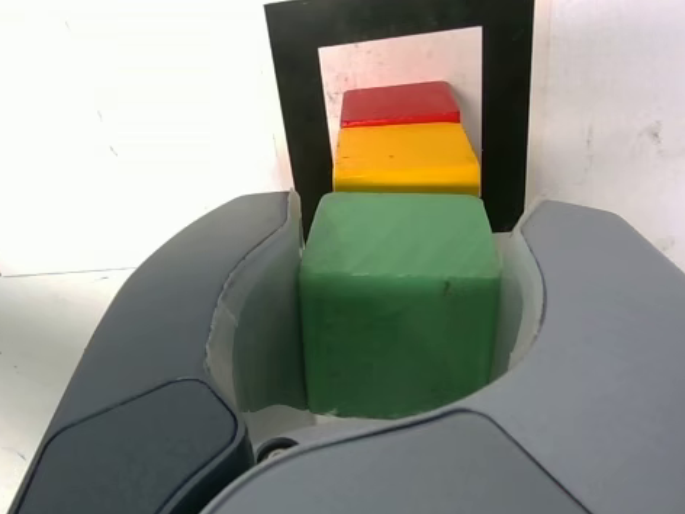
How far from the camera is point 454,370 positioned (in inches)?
4.56

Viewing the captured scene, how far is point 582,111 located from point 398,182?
0.361 feet

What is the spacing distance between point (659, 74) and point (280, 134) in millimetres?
146

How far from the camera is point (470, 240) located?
0.391 ft

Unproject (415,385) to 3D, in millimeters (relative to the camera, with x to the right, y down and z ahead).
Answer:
(15, 26, 118)

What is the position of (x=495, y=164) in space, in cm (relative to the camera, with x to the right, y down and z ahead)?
(6.3, -3.8, 24.0)

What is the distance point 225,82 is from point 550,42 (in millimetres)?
125

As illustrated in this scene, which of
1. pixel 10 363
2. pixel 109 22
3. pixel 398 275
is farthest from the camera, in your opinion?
pixel 10 363

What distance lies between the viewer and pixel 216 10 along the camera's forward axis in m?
0.211

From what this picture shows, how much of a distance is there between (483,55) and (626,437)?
0.185 metres

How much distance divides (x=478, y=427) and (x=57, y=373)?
315 millimetres

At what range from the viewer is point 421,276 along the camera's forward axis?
0.358 ft

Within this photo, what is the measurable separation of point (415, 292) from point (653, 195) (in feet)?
0.593

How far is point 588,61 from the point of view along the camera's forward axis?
8.56 inches

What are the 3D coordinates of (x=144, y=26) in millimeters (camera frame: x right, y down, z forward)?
(-77, -90, 214)

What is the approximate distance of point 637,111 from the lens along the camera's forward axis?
22.6 cm

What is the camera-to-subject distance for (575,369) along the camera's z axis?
2.69 inches

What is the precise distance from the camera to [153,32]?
0.215m

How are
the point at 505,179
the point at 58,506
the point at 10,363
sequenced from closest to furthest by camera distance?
the point at 58,506
the point at 505,179
the point at 10,363

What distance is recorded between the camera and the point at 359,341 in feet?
0.376

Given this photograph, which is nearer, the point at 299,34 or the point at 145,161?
the point at 299,34

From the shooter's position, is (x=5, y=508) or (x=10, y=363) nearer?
(x=10, y=363)

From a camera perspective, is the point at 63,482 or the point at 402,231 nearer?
the point at 63,482
